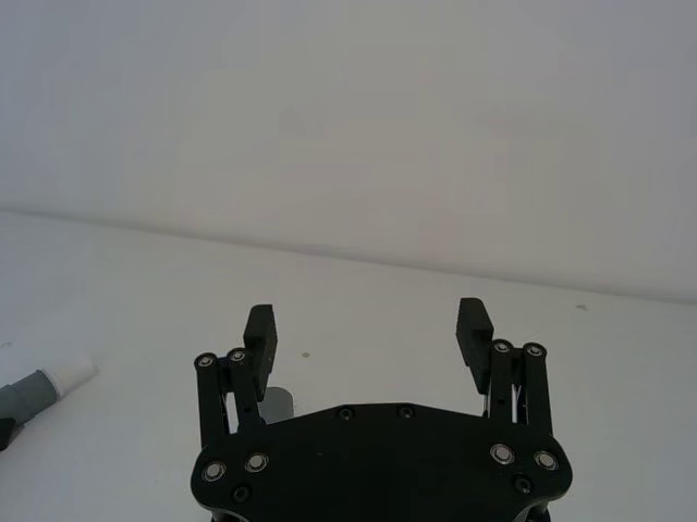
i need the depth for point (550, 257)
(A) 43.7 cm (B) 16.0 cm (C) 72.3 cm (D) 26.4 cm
(A) 43.7 cm
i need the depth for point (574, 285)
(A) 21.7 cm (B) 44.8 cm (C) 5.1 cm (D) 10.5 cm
(B) 44.8 cm
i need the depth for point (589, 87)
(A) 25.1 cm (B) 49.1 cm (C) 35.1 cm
(C) 35.1 cm
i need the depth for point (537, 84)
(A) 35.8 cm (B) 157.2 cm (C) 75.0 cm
(A) 35.8 cm
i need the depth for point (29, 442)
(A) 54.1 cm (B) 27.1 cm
(B) 27.1 cm
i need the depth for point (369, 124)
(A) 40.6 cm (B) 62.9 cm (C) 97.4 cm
(A) 40.6 cm
